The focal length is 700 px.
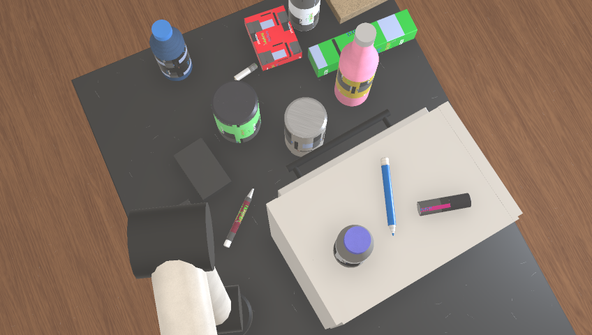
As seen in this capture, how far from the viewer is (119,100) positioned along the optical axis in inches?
47.27

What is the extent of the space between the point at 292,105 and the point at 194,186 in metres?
0.216

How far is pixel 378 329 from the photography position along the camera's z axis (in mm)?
1111

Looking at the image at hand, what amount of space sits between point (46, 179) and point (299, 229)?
3.792 ft

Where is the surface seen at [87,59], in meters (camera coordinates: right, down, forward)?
(-0.571, -0.295, 1.909)

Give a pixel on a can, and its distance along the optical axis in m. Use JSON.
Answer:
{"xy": [304, 125], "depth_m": 1.065}

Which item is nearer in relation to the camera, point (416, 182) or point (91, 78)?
point (416, 182)

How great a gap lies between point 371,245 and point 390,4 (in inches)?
23.44

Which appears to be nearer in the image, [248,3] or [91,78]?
[91,78]

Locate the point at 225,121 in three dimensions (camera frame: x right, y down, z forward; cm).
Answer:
(-10.9, -7.1, 108.0)

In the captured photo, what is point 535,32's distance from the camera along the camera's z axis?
1.942m

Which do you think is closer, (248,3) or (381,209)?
(381,209)

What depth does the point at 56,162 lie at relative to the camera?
1.837m

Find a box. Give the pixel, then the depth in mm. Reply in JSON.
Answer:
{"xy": [273, 38], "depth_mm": 1202}

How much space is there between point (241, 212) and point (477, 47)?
3.487 ft

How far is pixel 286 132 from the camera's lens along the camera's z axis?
1103 mm

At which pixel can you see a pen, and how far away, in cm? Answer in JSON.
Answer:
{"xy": [239, 219], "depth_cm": 114.2}

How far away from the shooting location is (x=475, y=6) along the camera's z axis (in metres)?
1.959

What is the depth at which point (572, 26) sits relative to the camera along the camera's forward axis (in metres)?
1.947

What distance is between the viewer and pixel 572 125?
1876 millimetres
